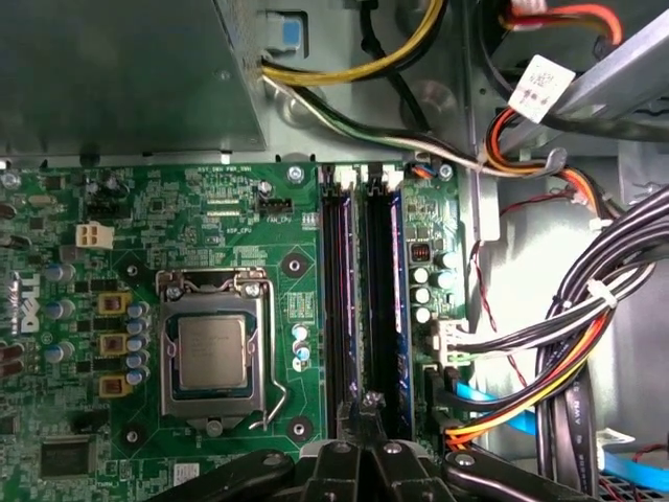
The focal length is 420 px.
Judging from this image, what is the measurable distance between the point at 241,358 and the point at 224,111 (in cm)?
10.5

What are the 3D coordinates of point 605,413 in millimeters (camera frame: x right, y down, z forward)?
(143, 82, 214)

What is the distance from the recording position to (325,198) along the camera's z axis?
194mm

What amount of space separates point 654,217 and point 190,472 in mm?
212

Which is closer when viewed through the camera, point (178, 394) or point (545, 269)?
point (178, 394)

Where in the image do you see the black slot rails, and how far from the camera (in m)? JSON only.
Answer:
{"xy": [342, 303], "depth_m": 0.193}

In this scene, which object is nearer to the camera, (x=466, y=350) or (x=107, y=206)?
(x=466, y=350)

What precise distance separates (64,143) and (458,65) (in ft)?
0.643

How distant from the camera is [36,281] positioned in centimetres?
18.9

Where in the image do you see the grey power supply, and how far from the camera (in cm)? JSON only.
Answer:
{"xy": [127, 73], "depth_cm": 12.8}

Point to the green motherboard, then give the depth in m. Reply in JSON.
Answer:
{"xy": [210, 231], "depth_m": 0.194}

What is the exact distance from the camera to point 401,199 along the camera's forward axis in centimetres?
17.4

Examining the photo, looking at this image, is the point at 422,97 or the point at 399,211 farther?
the point at 422,97

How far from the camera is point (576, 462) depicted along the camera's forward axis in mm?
139

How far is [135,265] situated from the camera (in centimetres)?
19.1

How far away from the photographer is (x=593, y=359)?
0.708 ft

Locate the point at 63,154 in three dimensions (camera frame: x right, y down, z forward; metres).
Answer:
(-0.131, -0.050, 0.199)

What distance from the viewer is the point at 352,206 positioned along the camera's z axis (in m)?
0.190

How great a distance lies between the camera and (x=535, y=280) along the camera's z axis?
0.215m

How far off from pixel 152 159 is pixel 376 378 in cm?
15.1
